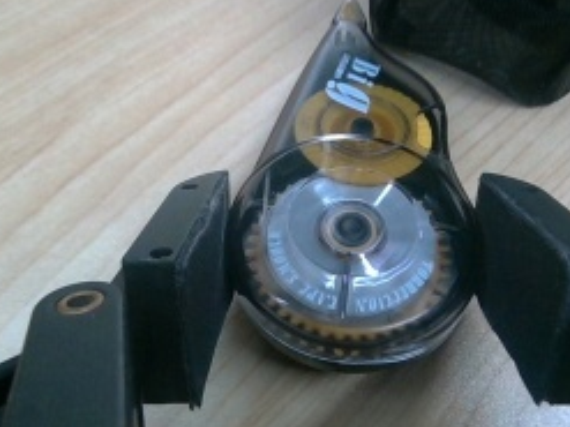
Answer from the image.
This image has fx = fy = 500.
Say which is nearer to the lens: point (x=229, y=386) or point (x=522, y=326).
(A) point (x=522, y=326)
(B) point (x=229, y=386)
(A)
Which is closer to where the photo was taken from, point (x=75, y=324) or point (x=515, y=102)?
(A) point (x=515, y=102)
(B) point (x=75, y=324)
(B)
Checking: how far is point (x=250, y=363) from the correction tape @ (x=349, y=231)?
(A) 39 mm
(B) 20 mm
(A)
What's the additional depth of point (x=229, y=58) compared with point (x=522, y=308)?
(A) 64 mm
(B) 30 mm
(A)
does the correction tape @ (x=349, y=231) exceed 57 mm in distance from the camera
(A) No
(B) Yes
(B)
